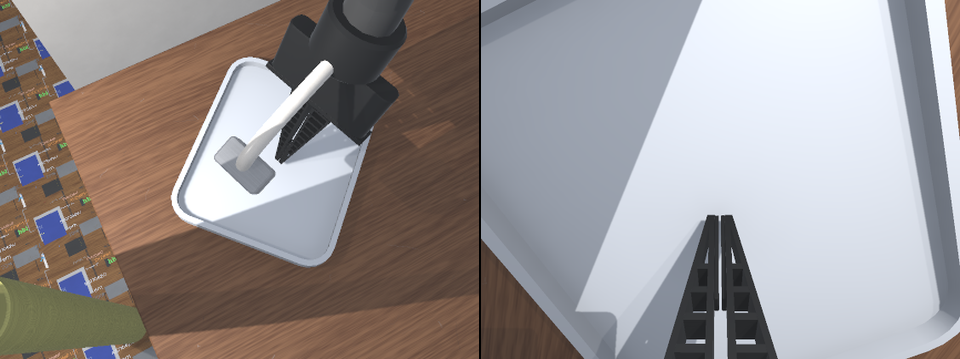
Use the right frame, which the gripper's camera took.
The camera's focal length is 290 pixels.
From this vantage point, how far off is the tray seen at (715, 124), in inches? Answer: About 4.8 in
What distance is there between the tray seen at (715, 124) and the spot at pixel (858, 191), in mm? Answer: About 76 mm
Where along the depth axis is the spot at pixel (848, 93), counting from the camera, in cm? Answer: About 12.2 cm
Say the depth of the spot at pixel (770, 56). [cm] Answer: About 11.4 cm
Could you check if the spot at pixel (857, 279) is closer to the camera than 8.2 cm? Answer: No
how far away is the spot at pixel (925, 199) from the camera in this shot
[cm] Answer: About 14.4 cm
